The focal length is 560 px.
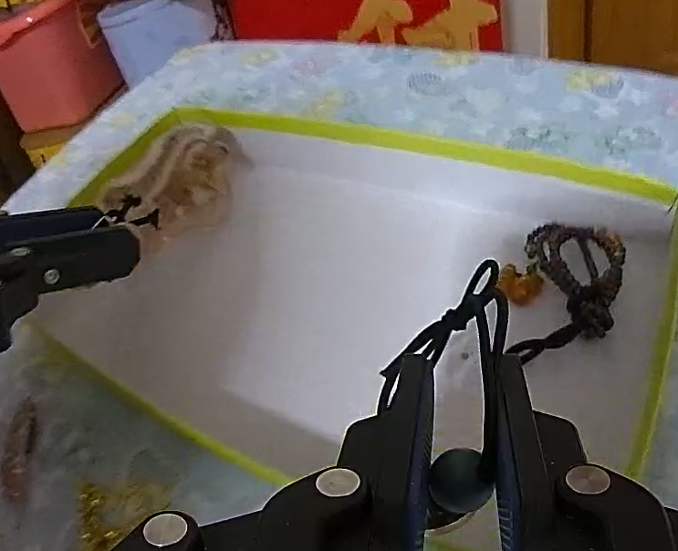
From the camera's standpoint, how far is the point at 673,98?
0.27 metres

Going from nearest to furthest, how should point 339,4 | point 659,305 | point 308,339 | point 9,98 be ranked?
1. point 659,305
2. point 308,339
3. point 339,4
4. point 9,98

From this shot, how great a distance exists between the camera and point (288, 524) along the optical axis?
0.07 m

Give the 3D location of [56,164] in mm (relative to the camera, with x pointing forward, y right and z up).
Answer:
(382, -218, 77)

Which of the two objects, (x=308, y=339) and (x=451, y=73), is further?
(x=451, y=73)

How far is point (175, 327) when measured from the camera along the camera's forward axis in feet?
0.79

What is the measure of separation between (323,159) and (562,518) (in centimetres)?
23.1

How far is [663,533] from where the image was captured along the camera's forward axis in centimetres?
5.7

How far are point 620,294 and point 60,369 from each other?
9.67 inches

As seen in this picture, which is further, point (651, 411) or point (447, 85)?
point (447, 85)

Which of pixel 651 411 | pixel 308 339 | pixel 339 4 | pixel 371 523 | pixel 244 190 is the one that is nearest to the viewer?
pixel 371 523

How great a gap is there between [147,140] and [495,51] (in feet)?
2.00

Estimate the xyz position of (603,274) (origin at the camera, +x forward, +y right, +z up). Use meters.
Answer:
(0.189, 0.096, 0.000)

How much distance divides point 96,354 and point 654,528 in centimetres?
23.7

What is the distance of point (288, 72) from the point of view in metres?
0.38

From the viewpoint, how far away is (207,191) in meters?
0.28

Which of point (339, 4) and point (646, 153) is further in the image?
point (339, 4)

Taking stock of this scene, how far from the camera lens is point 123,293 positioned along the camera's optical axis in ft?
0.86

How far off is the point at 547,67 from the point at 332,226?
176mm

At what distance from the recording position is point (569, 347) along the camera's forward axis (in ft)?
0.61

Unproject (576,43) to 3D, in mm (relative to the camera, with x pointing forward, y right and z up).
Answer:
(844, 397, 400)

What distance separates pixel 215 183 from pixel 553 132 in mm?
178

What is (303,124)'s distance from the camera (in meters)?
0.27
